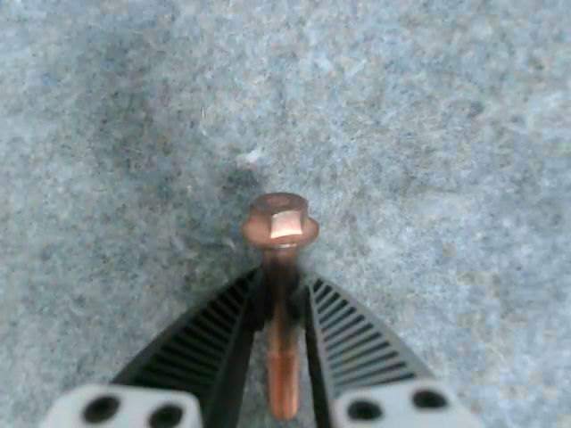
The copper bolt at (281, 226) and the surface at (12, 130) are 5 inches apart.
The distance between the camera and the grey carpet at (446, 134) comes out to 5 inches.
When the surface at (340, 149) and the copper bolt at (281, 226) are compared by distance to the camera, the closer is the copper bolt at (281, 226).
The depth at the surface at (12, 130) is 6 inches.
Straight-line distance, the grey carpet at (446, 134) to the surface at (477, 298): 2 inches.
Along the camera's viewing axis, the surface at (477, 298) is 5 inches out.
